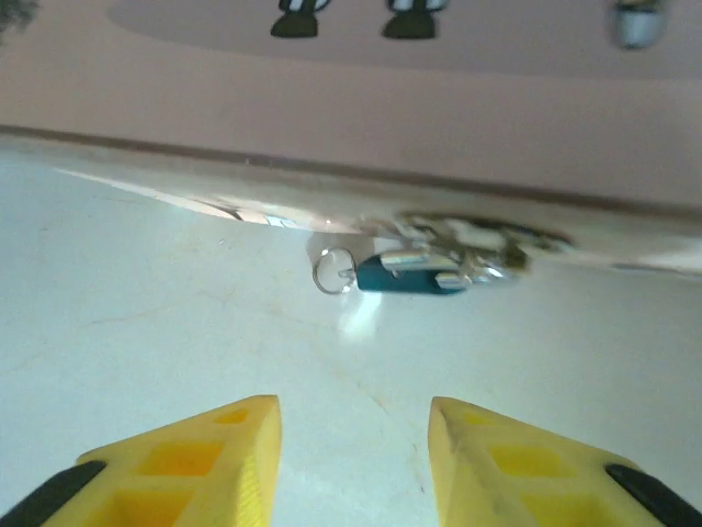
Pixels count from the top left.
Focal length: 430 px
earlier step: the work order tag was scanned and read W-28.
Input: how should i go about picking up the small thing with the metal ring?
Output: close the jaws gently around its dark teal body and avoid bumping the shiny edge right behind it.
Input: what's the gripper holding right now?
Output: it isn't holding anything, the yellow jaws are open and empty.
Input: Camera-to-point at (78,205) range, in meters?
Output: 0.171 meters.
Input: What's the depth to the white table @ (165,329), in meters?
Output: I'd say 0.157 meters.
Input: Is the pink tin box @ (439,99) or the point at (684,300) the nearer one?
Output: The closer one is the pink tin box @ (439,99).
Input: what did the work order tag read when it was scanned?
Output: it read W-28
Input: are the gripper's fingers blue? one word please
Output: no
